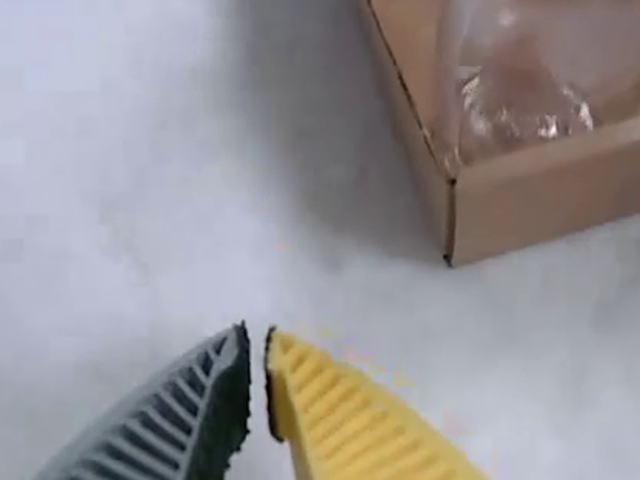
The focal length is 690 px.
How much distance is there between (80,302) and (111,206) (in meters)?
0.03

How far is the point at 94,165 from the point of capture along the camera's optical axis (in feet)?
0.68

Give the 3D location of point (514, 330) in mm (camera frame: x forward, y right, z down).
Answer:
(175, 48, 22)

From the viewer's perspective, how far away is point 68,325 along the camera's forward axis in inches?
7.57

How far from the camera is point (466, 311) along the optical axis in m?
0.18

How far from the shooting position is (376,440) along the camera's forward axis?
0.10 m

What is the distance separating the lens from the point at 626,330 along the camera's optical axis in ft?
0.56

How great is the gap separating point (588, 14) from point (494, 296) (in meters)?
0.08

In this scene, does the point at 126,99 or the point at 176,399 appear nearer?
the point at 176,399

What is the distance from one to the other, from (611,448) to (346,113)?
11.1 centimetres

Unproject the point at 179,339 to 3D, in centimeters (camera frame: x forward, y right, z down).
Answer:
(18.6, -3.8, 2.7)

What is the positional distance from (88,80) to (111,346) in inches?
3.47

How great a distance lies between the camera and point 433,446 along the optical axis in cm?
9.9

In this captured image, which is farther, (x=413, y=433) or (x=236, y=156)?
(x=236, y=156)

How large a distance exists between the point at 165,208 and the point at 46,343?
1.95 inches

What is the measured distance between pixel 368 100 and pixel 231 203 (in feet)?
0.17

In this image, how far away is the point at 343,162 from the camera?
0.20 meters

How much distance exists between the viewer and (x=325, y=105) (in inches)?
8.07

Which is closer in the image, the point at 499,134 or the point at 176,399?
the point at 176,399

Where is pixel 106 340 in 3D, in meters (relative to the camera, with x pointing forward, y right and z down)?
(0.189, -0.058, 0.028)

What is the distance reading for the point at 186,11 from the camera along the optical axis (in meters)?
0.23
